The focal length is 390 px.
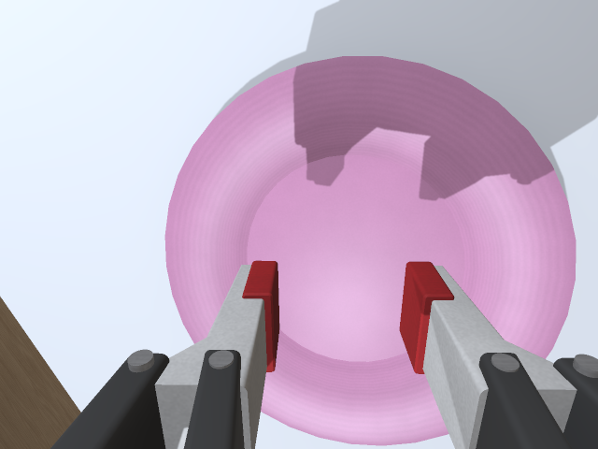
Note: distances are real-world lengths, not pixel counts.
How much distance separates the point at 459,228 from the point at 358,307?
0.060 meters

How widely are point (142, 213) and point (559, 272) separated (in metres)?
0.198

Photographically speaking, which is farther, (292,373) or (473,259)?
(292,373)

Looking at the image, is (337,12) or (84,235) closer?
(337,12)

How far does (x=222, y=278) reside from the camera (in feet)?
0.643

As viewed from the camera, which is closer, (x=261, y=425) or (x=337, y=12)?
(x=337, y=12)

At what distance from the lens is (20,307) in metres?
0.243

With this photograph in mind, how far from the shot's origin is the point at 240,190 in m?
0.184

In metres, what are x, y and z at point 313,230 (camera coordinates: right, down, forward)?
(0.007, 0.003, 0.185)

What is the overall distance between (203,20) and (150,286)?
14.0cm

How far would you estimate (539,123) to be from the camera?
0.158 metres

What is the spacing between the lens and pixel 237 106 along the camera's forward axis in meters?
0.170

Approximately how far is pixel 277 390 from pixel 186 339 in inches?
2.37

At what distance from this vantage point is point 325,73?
159 millimetres

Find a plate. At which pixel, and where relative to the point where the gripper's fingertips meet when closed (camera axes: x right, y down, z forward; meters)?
(351, 226), offset (0.012, -0.021, 0.063)

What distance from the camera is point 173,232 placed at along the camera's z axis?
191 mm

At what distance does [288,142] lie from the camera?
173mm

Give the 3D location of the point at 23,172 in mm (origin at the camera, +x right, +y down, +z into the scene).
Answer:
(-156, -29, 220)
